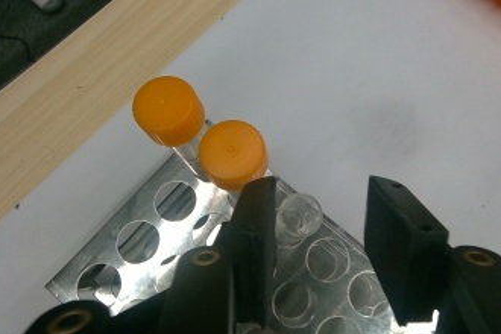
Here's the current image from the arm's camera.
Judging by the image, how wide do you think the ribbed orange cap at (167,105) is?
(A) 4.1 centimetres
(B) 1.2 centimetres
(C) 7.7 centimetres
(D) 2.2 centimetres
(D)
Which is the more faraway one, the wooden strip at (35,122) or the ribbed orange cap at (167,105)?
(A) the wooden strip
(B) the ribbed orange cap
(A)
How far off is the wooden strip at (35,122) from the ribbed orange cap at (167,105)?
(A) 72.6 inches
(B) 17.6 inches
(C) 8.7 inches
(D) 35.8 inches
(C)
